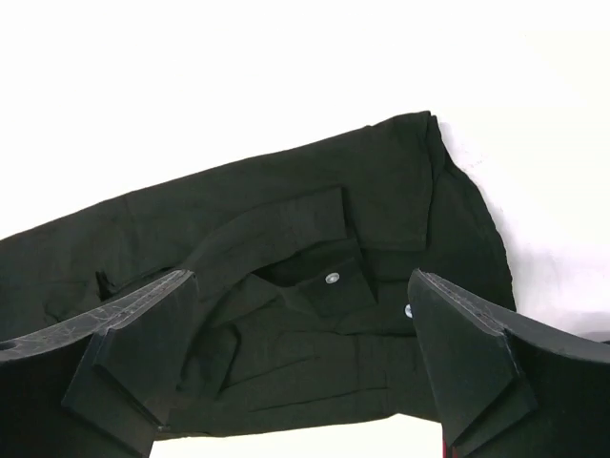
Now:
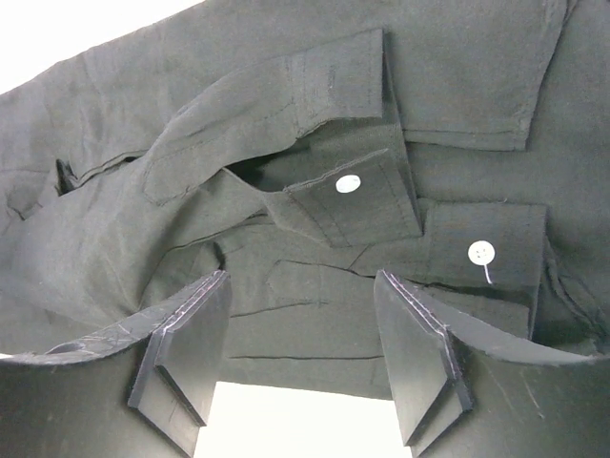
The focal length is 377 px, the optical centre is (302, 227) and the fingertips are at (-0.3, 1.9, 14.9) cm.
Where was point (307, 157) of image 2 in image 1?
[301, 262]
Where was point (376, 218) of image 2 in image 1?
[349, 296]
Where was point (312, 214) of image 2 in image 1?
[310, 297]
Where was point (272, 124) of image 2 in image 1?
[278, 243]
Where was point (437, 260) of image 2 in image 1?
[388, 318]
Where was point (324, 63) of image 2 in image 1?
[309, 207]
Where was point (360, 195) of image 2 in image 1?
[339, 284]
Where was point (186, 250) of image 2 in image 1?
[215, 332]
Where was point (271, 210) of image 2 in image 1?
[285, 298]
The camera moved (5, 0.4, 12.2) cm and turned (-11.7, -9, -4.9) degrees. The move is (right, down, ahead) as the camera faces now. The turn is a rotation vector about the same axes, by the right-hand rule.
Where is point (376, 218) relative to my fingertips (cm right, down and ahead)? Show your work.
In image 1: (349, 296)
Lens distortion: small
Without the rotation = (349, 296) rotated by (11.7, 9, 4.9) degrees = (407, 225)
Disparity in x = 407 - 376 = 31 px
Pixels from centre = 407 - 302 = 105 px
Depth = (focal length × move right - pixels from centre × move ahead) / disparity = (377 × 5 - 105 × 12.2) / 31 = (1885 - 1281) / 31 = 604 / 31 = 19.5 cm
Right of the camera = (x - centre x) × depth / focal length = (376 - 302) × 19.5 / 377 = 3.8 cm
Down from the camera = (y - centre y) × depth / focal length = (218 - 227) × 19.5 / 377 = -0.5 cm
From the fingertips = (right, down, depth) - fingertips = (3.8, -0.5, 19.5) - (-0.3, 1.9, 14.9) = (4.1, -2.4, 4.6) cm
Between the fingers? no
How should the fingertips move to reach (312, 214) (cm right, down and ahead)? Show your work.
In image 1: (310, 297)
Lens distortion: small
Without the rotation = (310, 297) rotated by (11.7, 9, 4.9) degrees = (367, 223)
Disparity in x = 367 - 312 = 55 px
Pixels from centre = 367 - 302 = 65 px
Depth = (focal length × move right - pixels from centre × move ahead) / disparity = (377 × 5 - 65 × 12.2) / 55 = (1885 - 793) / 55 = 1092 / 55 = 19.9 cm
Right of the camera = (x - centre x) × depth / focal length = (312 - 302) × 19.9 / 377 = 0.5 cm
Down from the camera = (y - centre y) × depth / focal length = (214 - 227) × 19.9 / 377 = -0.7 cm
From the fingertips = (right, down, depth) - fingertips = (0.5, -0.7, 19.9) - (-0.3, 1.9, 14.9) = (0.8, -2.6, 5.0) cm
Between the fingers? no
